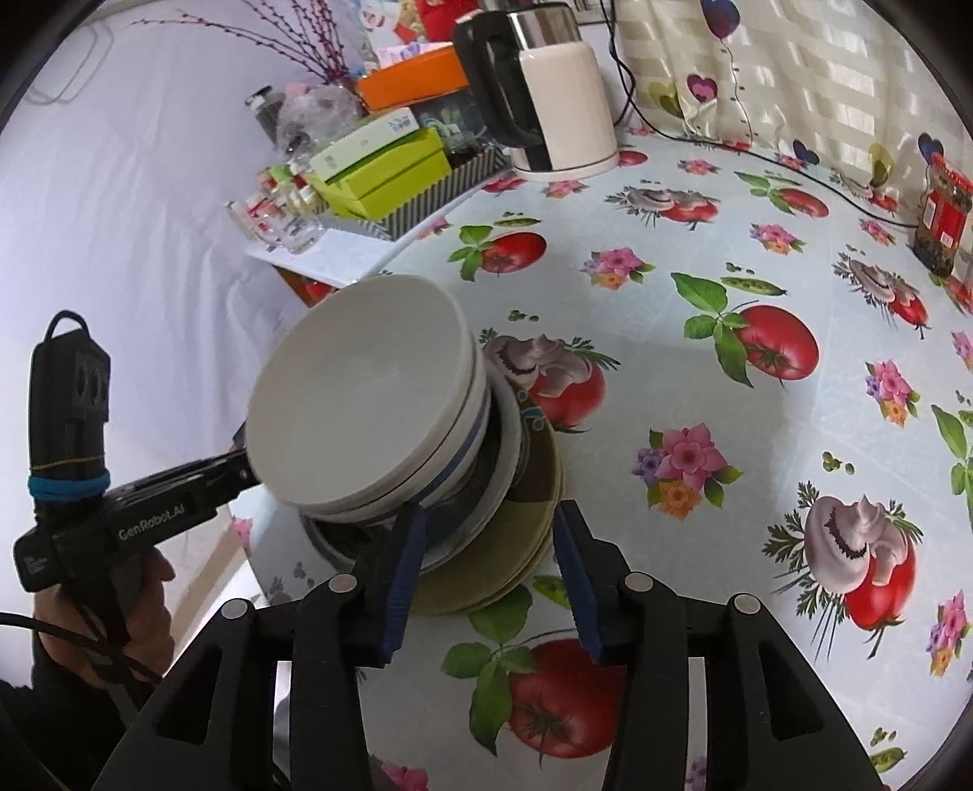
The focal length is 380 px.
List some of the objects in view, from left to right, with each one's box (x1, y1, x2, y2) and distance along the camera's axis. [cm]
1. small glass bottle: [227, 195, 282, 249], 72.6 cm
2. white bowl: [247, 275, 475, 514], 15.4 cm
3. small glass bottle: [289, 162, 326, 215], 60.4 cm
4. white bowl: [301, 338, 491, 524], 13.1 cm
5. green box: [319, 128, 451, 220], 41.7 cm
6. beige plate: [412, 421, 563, 616], 16.5 cm

